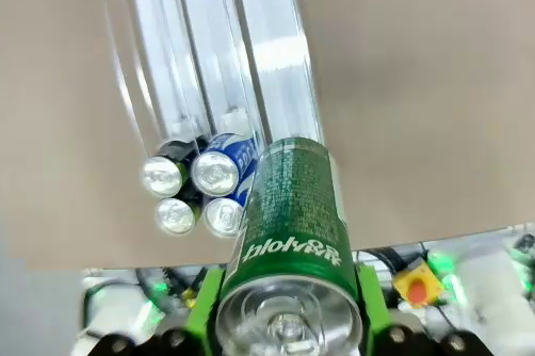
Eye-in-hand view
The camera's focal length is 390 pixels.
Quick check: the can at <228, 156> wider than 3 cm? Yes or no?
yes
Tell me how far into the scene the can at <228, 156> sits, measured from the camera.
40.0 cm
